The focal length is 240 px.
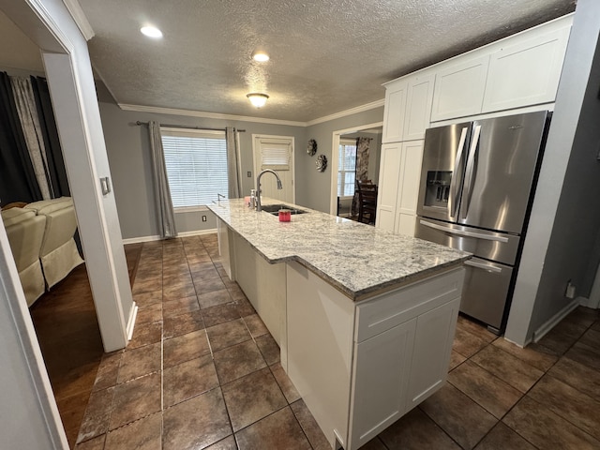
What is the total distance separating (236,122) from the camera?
4938 mm

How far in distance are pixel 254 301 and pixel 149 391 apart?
1.01m

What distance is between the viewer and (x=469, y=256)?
4.16 feet

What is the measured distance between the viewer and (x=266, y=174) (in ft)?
17.9

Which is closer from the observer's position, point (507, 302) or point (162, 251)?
point (507, 302)

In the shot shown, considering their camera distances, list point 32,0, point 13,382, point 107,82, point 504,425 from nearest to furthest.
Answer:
1. point 13,382
2. point 32,0
3. point 504,425
4. point 107,82

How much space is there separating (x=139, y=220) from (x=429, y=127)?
190 inches

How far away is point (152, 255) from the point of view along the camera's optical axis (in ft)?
12.7

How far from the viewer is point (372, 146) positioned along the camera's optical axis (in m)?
6.93

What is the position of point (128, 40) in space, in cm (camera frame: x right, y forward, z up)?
(-144, 204, 155)

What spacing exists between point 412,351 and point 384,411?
12.1 inches

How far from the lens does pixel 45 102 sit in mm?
3236

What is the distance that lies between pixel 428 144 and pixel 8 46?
4.21 meters

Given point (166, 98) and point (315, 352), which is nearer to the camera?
point (315, 352)

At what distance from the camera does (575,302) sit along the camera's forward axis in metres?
2.38

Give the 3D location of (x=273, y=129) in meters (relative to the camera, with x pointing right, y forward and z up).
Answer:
(-0.59, 5.34, 2.08)

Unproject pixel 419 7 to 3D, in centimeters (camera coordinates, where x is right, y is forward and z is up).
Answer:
(80, 163, 146)

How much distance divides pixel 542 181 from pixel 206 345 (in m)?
2.70

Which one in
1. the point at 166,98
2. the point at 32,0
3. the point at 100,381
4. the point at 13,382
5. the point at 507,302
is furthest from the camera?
the point at 166,98

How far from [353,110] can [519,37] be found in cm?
269

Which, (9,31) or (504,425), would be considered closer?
(504,425)

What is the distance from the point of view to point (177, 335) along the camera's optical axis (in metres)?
2.02

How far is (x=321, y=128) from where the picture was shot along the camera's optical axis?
17.2 feet
